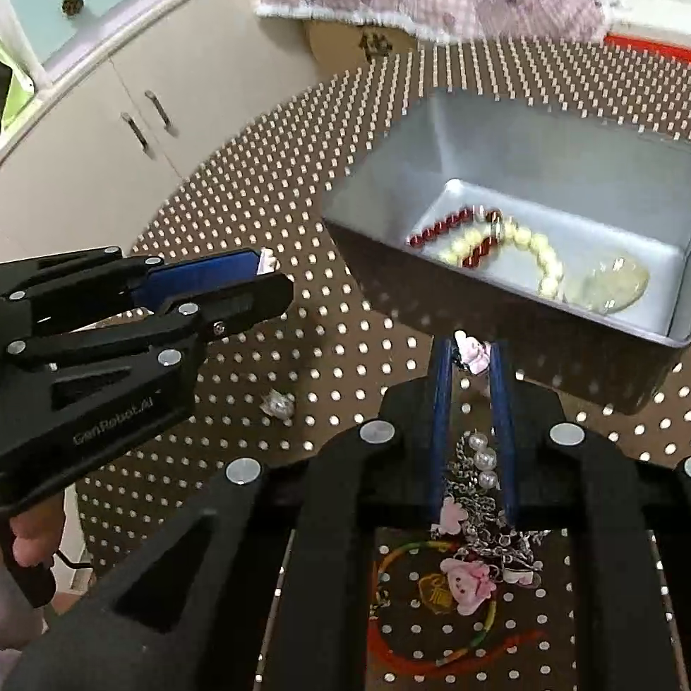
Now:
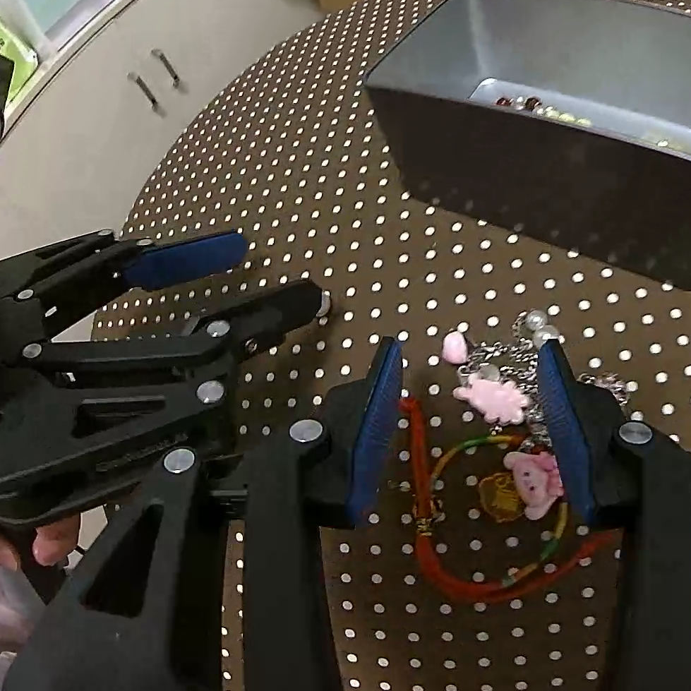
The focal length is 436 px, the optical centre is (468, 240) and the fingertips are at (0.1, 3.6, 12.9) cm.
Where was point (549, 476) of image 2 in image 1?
[479, 582]
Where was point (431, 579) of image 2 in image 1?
[377, 652]
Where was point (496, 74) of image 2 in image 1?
[461, 176]
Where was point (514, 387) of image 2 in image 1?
[454, 501]
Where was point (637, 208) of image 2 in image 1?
[575, 348]
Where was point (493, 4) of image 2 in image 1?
[457, 116]
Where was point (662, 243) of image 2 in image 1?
[602, 376]
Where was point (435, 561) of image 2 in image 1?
[381, 639]
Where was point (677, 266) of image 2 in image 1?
[619, 393]
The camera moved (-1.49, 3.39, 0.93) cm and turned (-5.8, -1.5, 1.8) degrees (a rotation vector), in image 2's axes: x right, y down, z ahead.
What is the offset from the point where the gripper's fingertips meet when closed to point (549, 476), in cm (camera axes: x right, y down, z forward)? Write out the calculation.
In image 1: (479, 582)
Lens distortion: too large to triangulate
Depth by eye ≈ 12.1 cm
Right of the camera ≈ 2.5 cm
Down from the camera ≈ 7.4 cm
From the fingertips = (right, down, depth) − fingertips = (2.5, 7.4, 12.1) − (0.1, 3.6, 12.9) = (2.4, 3.8, -0.8) cm
If I closed now, would that point be between the fingertips? no
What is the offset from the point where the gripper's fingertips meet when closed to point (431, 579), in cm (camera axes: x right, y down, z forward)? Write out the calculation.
In image 1: (377, 652)
Lens distortion: too large to triangulate
Depth by eye ≈ 11.1 cm
Right of the camera ≈ -1.2 cm
Down from the camera ≈ 11.1 cm
From the fingertips = (right, down, depth) − fingertips = (-1.2, 11.1, 11.1) − (0.1, 3.6, 12.9) = (-1.3, 7.5, -1.8) cm
If I closed now, would that point be between the fingertips? no
